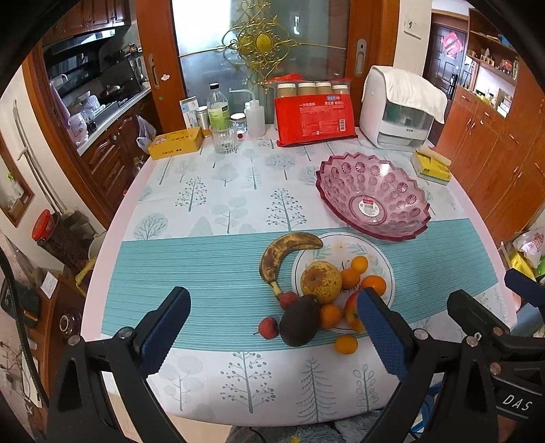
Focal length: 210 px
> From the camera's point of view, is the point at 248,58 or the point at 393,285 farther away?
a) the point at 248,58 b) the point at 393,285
a
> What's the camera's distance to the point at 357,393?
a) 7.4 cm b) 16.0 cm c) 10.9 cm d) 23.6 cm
d
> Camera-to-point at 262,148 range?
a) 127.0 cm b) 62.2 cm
b
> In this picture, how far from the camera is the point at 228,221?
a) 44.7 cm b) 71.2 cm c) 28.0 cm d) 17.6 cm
a
